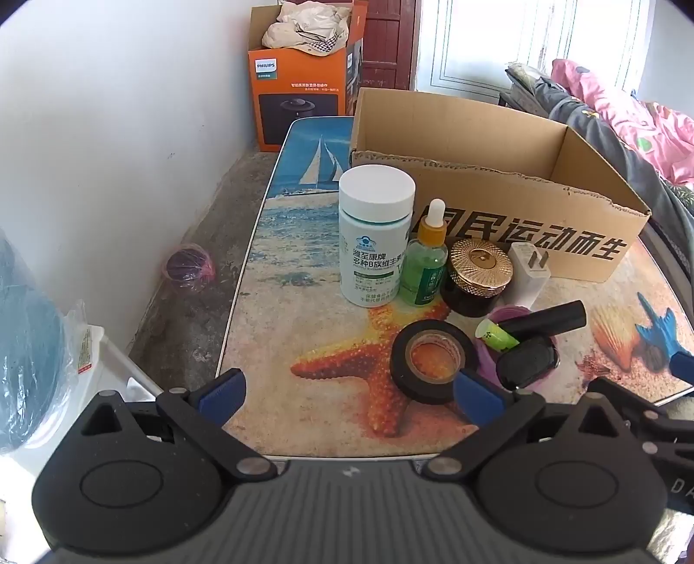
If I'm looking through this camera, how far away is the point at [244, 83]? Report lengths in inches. Its depth is about 48.4 inches.
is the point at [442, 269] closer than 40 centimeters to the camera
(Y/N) Y.
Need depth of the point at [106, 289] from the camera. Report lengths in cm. I'd say 66.2 centimeters.
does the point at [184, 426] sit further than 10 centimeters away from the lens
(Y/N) N.
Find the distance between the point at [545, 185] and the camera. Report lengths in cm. 21.6 centimeters, roughly.
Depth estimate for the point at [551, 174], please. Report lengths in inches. I'd say 16.1 inches.
